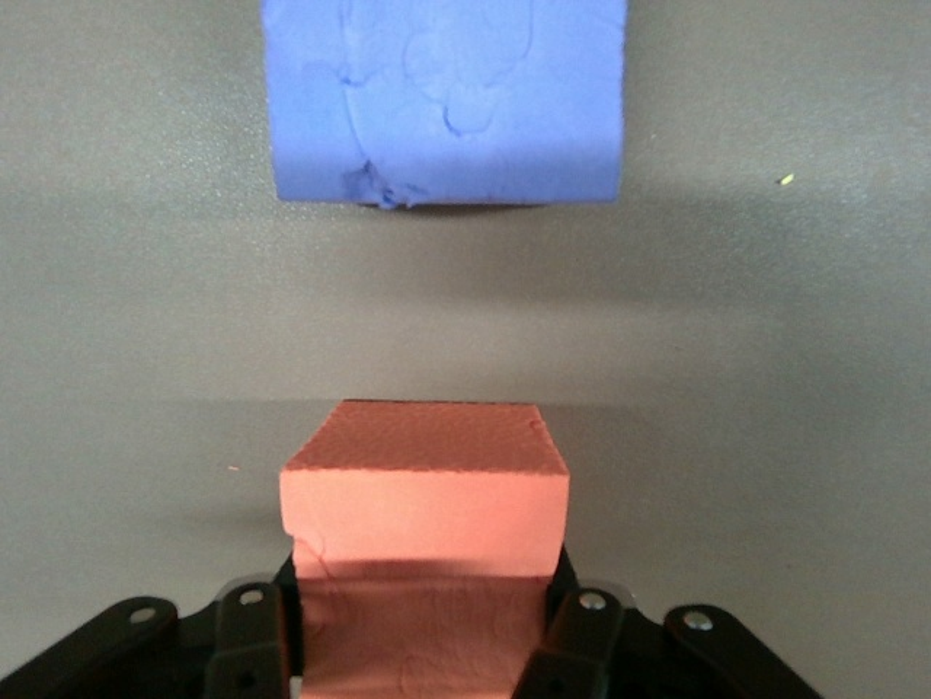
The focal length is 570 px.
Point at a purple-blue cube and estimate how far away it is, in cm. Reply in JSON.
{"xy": [442, 95], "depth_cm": 9.6}
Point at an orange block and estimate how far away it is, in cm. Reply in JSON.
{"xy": [422, 497], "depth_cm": 11.8}
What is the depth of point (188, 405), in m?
0.175
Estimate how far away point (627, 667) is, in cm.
10.4
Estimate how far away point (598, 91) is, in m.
0.095
